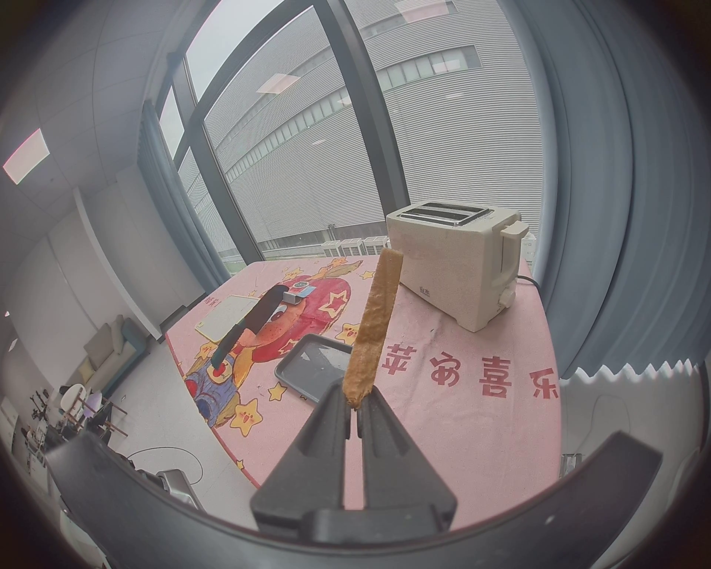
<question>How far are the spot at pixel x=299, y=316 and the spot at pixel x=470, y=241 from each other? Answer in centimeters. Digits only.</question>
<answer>39</answer>
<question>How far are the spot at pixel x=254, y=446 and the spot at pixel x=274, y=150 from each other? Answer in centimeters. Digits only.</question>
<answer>132</answer>
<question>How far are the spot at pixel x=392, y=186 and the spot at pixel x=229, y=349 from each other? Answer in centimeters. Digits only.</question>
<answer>79</answer>
